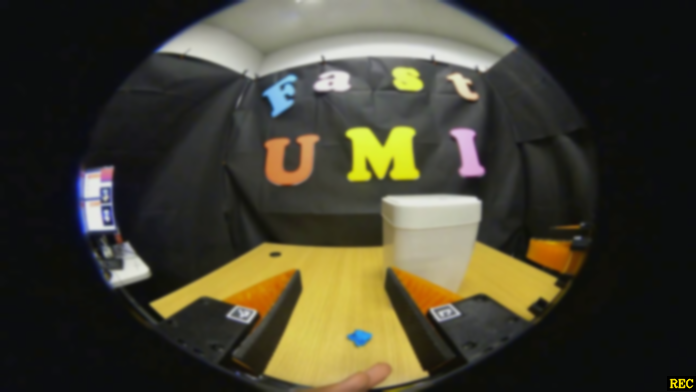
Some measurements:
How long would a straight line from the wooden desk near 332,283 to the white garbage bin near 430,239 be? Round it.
32 cm.

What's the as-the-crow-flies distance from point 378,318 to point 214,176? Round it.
96 cm.

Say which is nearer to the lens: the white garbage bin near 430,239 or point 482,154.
The white garbage bin near 430,239.

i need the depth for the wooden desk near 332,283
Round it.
44 cm.

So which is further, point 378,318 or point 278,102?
Point 278,102.

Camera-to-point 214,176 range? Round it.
71 cm.

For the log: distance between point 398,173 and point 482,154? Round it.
49 cm.

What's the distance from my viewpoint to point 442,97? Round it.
70 cm.

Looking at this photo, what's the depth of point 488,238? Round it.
69 cm.

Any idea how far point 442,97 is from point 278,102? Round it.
93 cm.

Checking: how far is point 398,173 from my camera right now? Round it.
75 cm.

